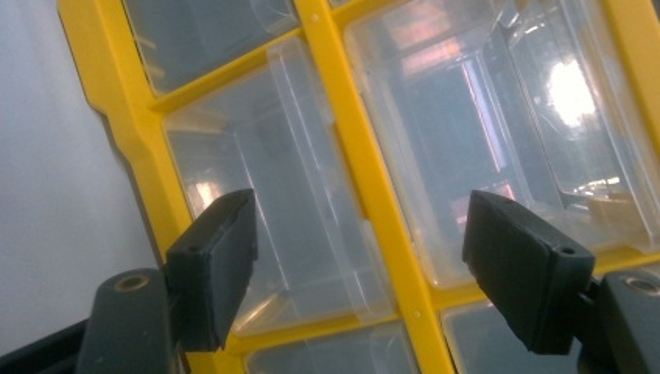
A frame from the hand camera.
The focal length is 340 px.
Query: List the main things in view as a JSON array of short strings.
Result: ["yellow frame", "clear plastic bins", "dark gripper fingers", "pale grey surface"]
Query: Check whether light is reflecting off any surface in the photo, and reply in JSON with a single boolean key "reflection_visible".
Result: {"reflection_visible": true}
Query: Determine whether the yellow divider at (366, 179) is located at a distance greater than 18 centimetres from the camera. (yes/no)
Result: No
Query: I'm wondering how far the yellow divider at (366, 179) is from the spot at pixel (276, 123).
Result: 4.9 centimetres
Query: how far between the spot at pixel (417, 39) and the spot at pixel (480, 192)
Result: 7.4 centimetres
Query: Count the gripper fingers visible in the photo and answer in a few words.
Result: Two gripper fingers
